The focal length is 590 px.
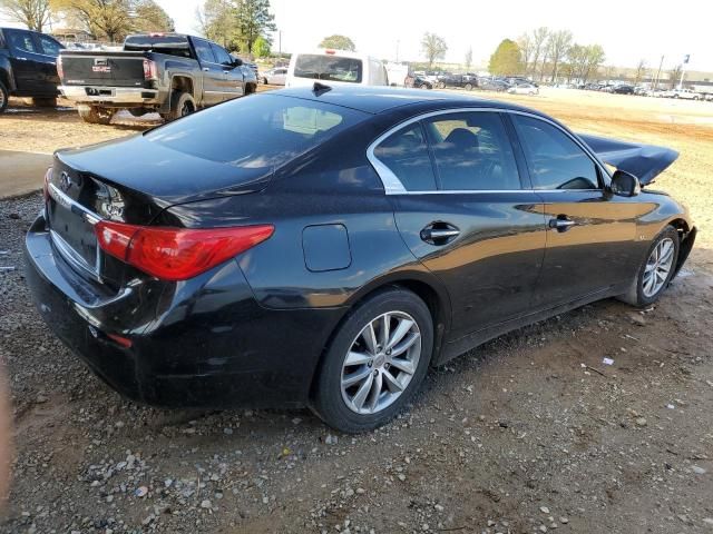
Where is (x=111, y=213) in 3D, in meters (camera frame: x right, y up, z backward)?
(-1.00, 0.22, -2.40)

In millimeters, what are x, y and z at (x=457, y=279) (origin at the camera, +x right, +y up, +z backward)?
(525, -67, -3068)

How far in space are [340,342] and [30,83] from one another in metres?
13.4

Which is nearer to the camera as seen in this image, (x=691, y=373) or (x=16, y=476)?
(x=16, y=476)

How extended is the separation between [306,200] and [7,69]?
12694 millimetres

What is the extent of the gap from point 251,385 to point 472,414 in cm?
133

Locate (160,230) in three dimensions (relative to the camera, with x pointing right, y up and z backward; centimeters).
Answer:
(-75, 14, -225)

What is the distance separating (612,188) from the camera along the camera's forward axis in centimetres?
407

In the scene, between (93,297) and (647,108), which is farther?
(647,108)

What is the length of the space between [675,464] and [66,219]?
3206mm

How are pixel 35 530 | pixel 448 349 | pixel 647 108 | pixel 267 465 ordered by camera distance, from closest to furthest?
pixel 35 530 < pixel 267 465 < pixel 448 349 < pixel 647 108

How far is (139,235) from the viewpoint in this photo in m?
2.27

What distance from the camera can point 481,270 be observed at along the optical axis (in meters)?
3.20

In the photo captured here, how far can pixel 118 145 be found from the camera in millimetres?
3107

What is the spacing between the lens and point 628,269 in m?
4.46

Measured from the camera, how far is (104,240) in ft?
7.84

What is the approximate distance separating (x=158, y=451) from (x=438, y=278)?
1.55 m

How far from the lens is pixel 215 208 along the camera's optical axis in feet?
7.59

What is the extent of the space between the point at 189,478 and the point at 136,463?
261 mm

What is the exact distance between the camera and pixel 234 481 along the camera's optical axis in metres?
2.56

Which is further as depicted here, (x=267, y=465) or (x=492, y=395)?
(x=492, y=395)

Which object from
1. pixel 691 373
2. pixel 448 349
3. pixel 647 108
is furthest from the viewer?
pixel 647 108

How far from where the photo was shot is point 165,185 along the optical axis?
240 cm
